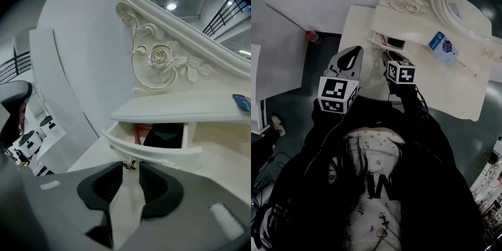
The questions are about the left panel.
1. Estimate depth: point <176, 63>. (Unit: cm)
12.1 cm
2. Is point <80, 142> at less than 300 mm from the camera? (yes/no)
no
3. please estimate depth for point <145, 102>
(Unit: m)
0.178 m
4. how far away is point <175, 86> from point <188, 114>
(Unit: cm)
12.4 cm
